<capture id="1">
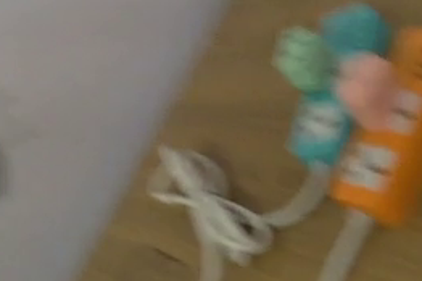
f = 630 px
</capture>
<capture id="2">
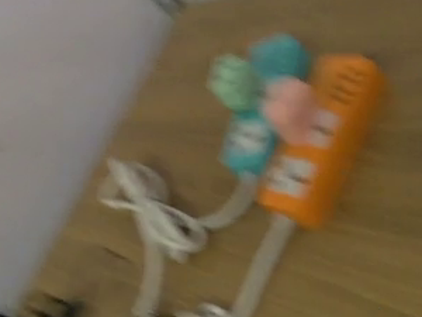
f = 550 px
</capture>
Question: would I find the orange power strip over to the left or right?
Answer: Right

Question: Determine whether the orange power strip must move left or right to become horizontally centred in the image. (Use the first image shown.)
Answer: Left

